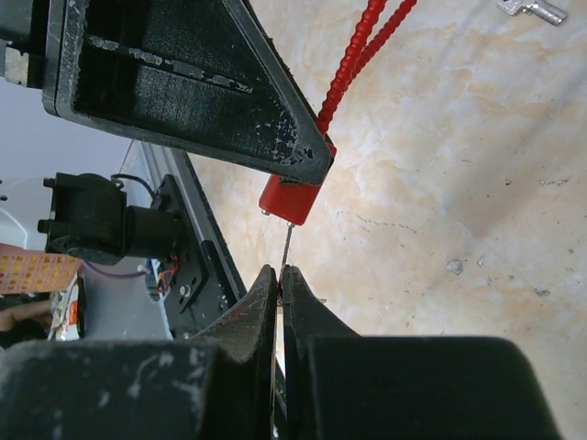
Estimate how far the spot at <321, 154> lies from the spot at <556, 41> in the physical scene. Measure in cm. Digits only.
15.8

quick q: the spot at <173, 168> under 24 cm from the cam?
No

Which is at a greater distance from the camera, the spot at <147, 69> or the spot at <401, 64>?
spot at <401, 64>

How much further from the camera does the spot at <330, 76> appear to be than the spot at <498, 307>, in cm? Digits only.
11.9

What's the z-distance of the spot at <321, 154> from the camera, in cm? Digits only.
11.6

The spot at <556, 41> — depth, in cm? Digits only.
18.2

